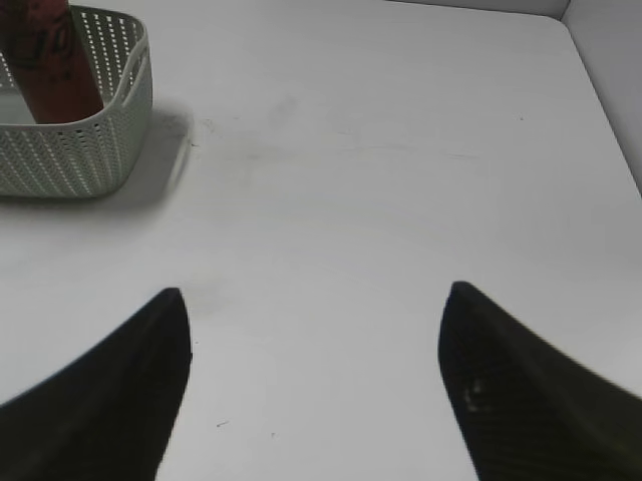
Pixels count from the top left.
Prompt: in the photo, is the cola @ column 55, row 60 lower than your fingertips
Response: No.

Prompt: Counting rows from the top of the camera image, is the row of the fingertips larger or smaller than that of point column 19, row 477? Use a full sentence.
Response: The row number is smaller for the fingertips.

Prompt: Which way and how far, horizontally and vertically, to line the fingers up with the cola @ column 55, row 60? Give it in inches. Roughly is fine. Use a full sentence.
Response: The planar move that aligns the end effector with the cola @ column 55, row 60 is 7 inches left and 1 inch up.

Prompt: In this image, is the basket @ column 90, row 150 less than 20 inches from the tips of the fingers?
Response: yes

